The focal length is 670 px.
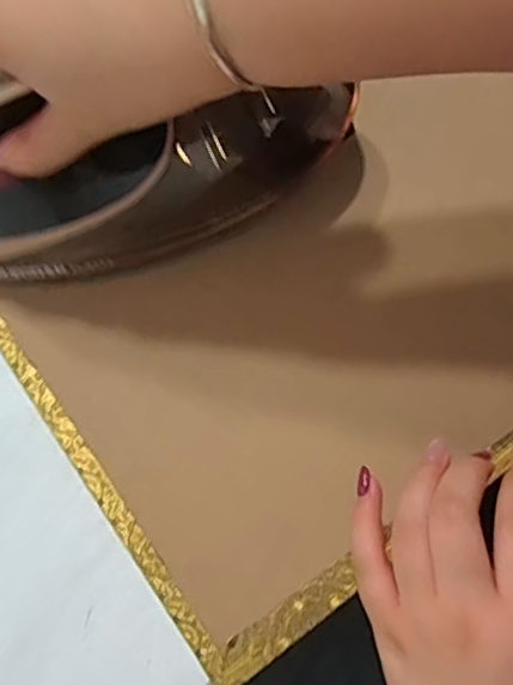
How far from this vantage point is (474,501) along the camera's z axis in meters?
0.278

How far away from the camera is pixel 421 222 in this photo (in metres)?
0.402

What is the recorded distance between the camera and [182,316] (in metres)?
0.395

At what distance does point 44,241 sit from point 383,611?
25.1 cm

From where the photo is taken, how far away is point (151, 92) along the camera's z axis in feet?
0.892

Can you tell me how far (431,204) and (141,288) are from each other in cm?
18.2

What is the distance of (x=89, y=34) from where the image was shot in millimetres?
258

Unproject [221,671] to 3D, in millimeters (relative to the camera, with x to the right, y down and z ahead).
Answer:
(-16, 163, 334)

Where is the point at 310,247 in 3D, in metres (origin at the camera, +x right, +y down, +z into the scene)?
(0.034, -0.056, 0.398)

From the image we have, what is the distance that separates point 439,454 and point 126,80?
211 millimetres

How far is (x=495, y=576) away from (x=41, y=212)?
0.279 metres

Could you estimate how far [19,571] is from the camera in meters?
0.387

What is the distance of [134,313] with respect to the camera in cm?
40.2

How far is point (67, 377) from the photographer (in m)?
0.387

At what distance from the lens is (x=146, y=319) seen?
0.400 meters

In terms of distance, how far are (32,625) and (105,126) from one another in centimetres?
26.4

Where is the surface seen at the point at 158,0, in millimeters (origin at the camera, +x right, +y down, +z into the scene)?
(-34, -122, 249)

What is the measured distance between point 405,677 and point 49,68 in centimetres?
29.0
